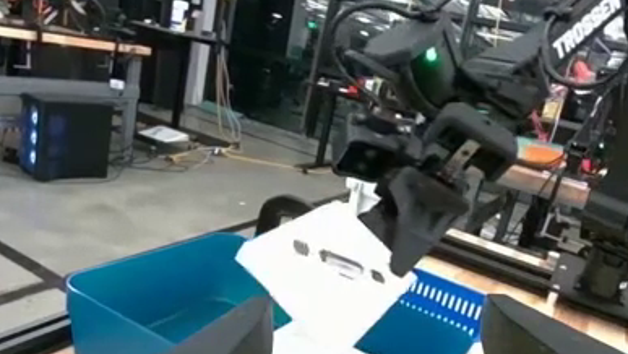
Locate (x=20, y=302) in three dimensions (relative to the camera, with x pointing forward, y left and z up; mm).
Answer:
(1859, 1041, -447)

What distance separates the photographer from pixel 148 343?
0.314 metres

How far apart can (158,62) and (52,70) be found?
123.2 centimetres

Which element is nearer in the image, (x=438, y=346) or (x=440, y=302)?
(x=438, y=346)

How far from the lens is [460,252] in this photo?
0.786m

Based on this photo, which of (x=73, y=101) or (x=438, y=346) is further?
(x=73, y=101)

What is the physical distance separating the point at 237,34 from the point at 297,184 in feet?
5.152

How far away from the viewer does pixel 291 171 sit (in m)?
4.345

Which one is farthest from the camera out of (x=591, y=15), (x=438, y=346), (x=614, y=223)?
(x=614, y=223)

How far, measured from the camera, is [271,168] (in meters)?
4.374

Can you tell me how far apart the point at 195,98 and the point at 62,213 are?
2400 mm

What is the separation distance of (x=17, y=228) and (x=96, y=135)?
922mm

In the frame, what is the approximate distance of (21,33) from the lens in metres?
2.703

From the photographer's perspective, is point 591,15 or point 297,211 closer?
point 591,15

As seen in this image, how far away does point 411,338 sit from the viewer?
42.6cm

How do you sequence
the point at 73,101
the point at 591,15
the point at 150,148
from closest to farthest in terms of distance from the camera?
the point at 591,15 → the point at 73,101 → the point at 150,148

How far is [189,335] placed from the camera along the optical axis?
0.438m

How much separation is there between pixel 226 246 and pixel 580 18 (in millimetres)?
400

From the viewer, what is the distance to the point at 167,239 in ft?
8.677

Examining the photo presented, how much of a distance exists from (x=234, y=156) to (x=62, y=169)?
151.8 cm

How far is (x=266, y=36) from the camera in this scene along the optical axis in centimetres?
468.2

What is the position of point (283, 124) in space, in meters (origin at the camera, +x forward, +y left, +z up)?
(4.762, 0.269, 0.459)

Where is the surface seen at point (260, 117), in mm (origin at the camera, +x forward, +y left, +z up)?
(4835, 477, 523)
